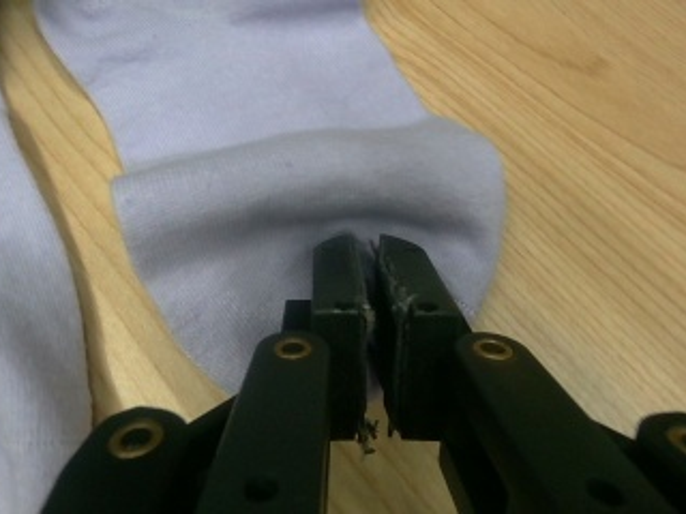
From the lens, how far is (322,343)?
7.1 cm

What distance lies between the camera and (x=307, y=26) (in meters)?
0.14

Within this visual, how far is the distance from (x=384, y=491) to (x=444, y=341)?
4.6 cm

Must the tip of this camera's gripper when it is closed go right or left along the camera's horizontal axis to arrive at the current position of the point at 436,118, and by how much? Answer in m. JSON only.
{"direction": "right", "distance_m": 0.023}

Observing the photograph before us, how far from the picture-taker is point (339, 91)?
0.13 metres

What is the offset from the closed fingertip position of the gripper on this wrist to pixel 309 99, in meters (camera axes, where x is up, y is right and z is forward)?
(0.051, -0.012, 0.020)

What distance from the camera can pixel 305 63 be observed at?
13.7cm

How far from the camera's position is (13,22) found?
136 millimetres

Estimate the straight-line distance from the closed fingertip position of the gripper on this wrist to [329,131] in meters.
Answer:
0.04

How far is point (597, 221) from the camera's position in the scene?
0.12 m

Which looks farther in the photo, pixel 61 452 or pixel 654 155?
pixel 654 155

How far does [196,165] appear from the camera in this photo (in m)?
0.10

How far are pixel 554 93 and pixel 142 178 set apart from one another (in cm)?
11.6

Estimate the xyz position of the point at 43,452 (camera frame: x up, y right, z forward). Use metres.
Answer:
(-0.037, -0.056, 0.084)

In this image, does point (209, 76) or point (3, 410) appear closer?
point (3, 410)

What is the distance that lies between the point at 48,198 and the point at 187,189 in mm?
50

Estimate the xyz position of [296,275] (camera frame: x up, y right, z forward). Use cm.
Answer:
(-0.4, -0.9, 9.5)

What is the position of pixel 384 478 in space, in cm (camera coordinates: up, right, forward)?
(-4.8, 0.9, 10.1)

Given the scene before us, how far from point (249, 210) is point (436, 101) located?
71 millimetres

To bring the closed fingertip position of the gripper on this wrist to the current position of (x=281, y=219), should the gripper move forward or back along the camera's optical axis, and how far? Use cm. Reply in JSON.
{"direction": "back", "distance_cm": 1.8}

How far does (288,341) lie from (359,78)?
9.3cm

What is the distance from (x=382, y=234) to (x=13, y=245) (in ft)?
0.28

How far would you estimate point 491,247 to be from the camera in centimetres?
10.1

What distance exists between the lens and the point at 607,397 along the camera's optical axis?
0.11 metres
